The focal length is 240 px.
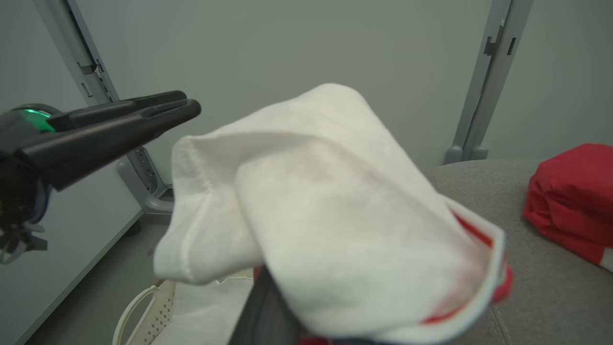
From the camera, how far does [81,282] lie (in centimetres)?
62.3

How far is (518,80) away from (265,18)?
0.59m

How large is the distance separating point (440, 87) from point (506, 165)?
10.90 inches

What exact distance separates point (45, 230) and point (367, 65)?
2.639 feet

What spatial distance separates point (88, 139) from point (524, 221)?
1.274ft

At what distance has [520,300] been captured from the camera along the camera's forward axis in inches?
7.92

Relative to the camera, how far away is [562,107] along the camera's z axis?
1.745 feet

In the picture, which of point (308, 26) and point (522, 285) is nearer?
point (522, 285)

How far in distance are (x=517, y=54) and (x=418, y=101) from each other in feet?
0.72

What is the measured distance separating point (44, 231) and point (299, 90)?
0.66 m

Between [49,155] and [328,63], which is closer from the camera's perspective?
[49,155]

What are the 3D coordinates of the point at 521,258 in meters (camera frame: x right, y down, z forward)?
(0.215, 0.087, 0.226)

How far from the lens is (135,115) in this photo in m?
0.13

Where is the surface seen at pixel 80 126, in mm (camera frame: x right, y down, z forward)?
(-148, -30, 148)

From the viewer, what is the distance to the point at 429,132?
0.62m

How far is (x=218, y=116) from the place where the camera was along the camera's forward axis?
2.195 feet

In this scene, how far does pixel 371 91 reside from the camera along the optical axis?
0.58 meters

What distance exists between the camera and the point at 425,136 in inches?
24.61

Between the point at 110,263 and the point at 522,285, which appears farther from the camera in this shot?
the point at 110,263

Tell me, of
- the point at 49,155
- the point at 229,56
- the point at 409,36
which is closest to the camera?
the point at 49,155

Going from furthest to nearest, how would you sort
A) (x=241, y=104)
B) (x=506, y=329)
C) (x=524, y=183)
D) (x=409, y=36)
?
(x=241, y=104), (x=409, y=36), (x=524, y=183), (x=506, y=329)

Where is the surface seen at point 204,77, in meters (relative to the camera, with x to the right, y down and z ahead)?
(-0.266, -0.247, 0.609)

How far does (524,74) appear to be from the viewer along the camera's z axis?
0.51 m
